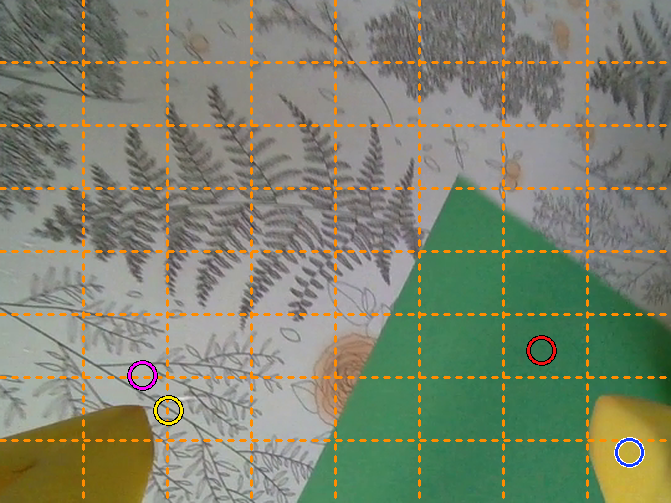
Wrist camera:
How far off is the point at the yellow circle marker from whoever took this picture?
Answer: Along the camera's viewing axis, the point at the yellow circle marker is 188 millimeters out.
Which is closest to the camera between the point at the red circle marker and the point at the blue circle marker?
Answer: Comparing how far the point at the red circle marker and the point at the blue circle marker are from the camera, the nearer is the point at the blue circle marker.
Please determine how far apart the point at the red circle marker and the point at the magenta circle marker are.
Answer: The 3D distance between the point at the red circle marker and the point at the magenta circle marker comes to 188 millimeters.
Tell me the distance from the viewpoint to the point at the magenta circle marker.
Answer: The distance between the lens and the point at the magenta circle marker is 187 millimeters.
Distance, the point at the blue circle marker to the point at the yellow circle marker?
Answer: Taking depth into account, the point at the blue circle marker and the point at the yellow circle marker are 160 millimeters apart.
